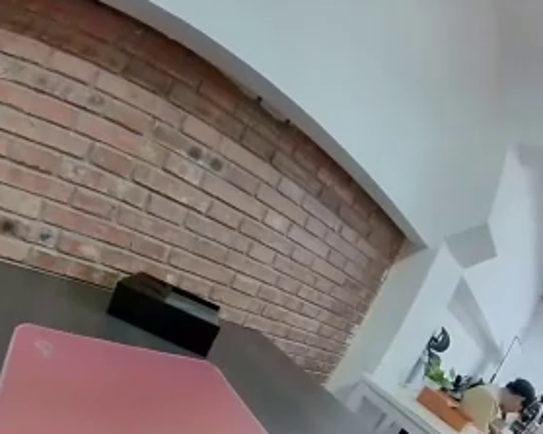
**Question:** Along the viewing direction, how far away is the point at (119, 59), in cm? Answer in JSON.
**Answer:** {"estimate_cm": 66.9}

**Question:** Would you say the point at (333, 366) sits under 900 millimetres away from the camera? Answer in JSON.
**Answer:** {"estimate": false}

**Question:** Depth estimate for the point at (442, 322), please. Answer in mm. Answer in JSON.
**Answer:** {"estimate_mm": 2026}

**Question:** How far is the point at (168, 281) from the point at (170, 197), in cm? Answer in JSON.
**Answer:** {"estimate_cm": 24.2}

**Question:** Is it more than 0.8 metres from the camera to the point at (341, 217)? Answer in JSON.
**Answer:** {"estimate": true}

